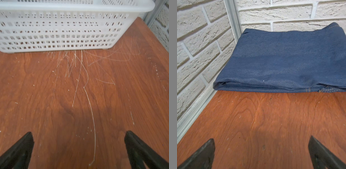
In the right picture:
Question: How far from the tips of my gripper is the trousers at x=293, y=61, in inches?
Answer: 8.7 inches.

